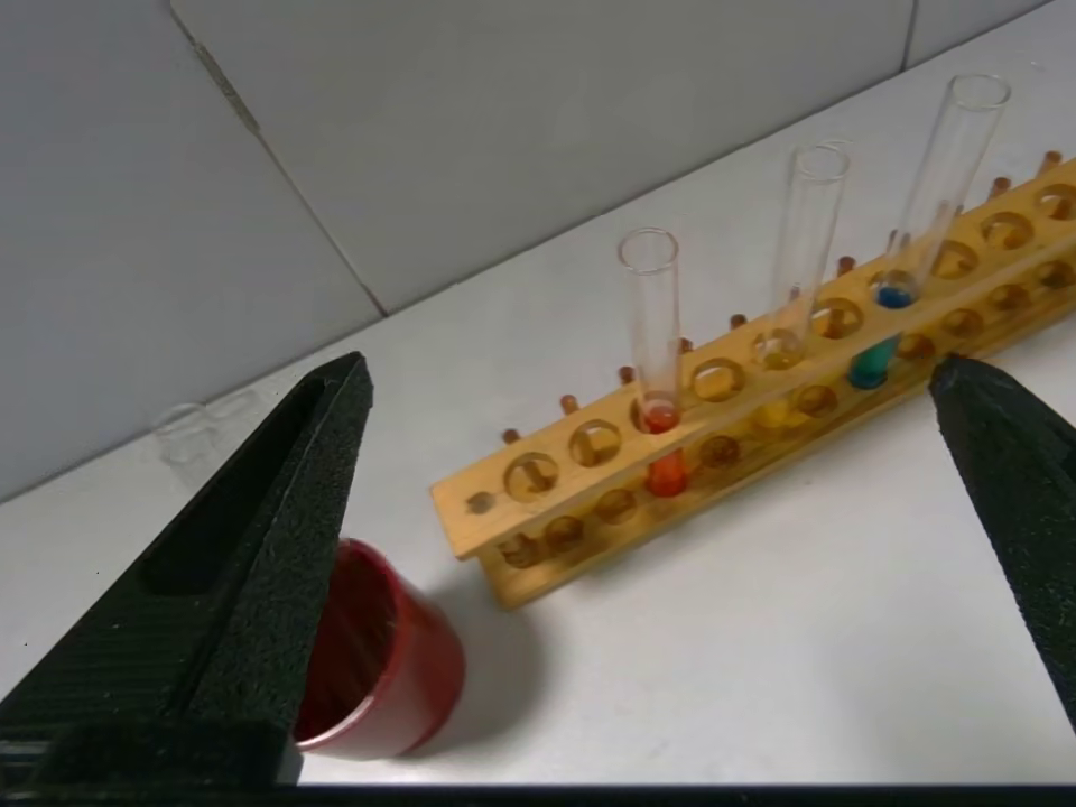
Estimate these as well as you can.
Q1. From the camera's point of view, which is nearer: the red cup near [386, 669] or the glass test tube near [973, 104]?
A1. the glass test tube

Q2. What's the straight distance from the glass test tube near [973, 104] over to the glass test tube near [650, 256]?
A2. ~114mm

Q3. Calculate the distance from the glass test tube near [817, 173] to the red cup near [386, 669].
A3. ~232mm

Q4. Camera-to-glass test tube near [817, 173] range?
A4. ~225mm

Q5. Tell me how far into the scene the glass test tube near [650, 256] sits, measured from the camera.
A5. ~216mm

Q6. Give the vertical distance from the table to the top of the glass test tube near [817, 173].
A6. ~186mm

